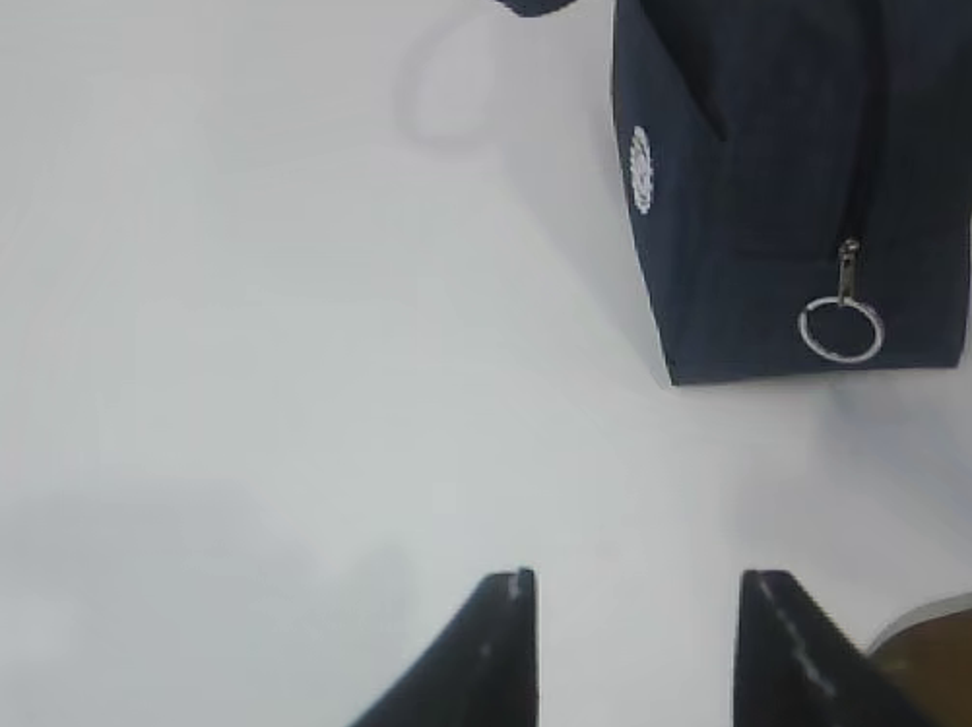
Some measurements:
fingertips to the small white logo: right: 6 millimetres, up: 21 millimetres, forward: 311 millimetres
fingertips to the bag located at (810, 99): right: 55 millimetres, up: 50 millimetres, forward: 207 millimetres
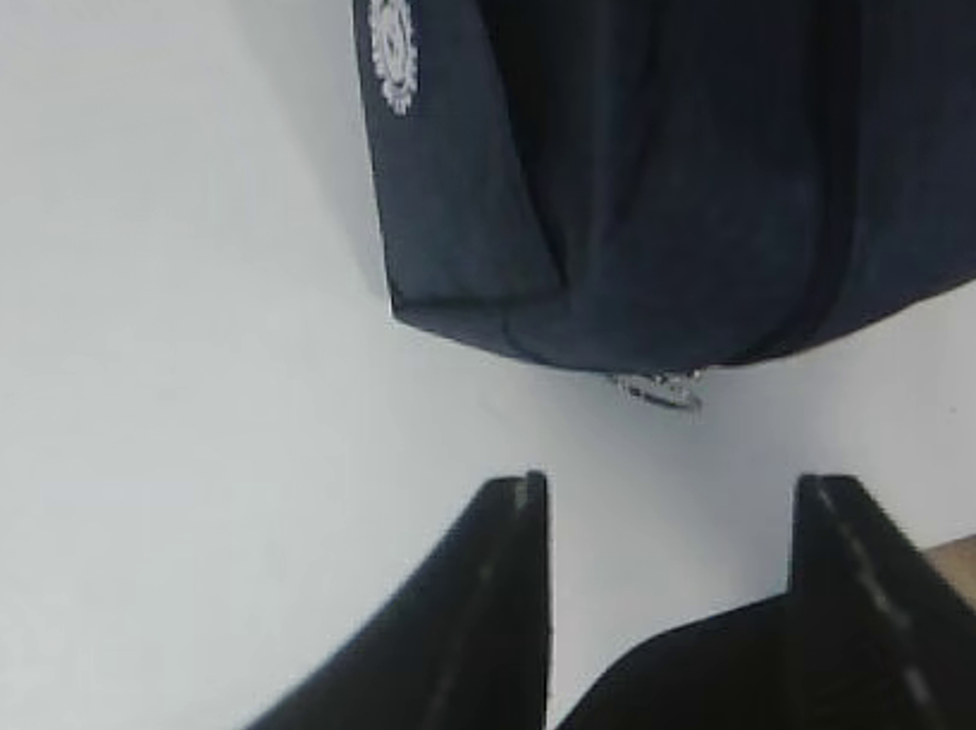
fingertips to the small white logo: left: 71 millimetres, up: 13 millimetres, forward: 208 millimetres
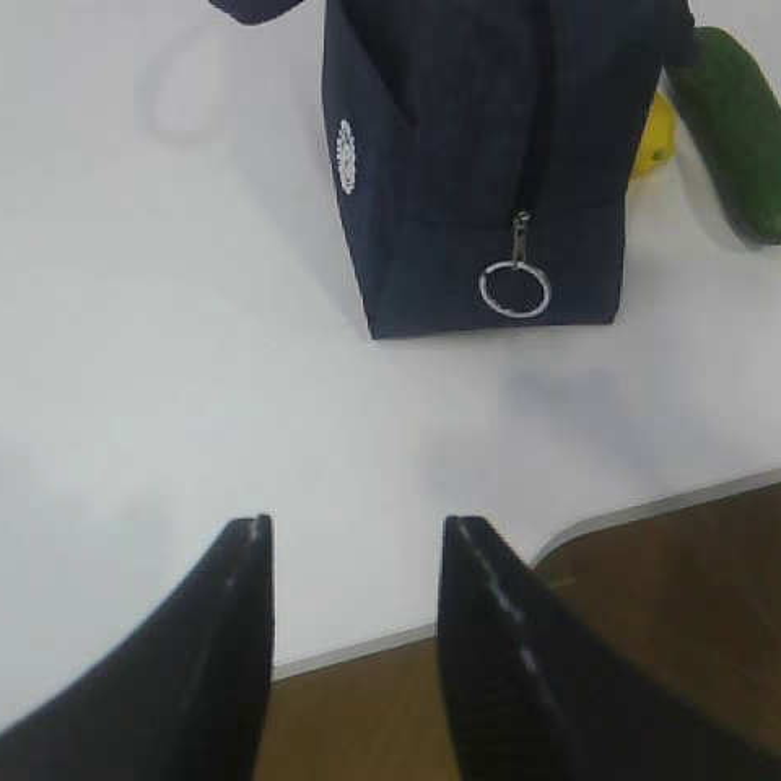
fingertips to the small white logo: left: 2 millimetres, up: 33 millimetres, forward: 311 millimetres
